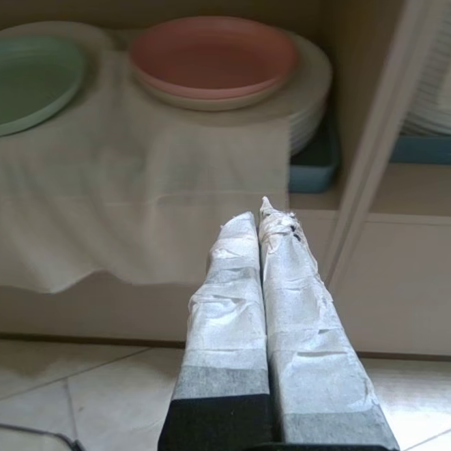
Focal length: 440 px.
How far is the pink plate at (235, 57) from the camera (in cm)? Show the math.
Actual size ≈ 19.0 cm
Edges: (129, 57), (297, 57)
Apparent size = 297 − 129 = 168 px
Depth = focal length × actual size ÷ apparent size = 440 × 19.0 ÷ 168 = 49.8 cm
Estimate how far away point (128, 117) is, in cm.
48.9
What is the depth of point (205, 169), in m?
0.47
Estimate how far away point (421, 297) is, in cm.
61.2
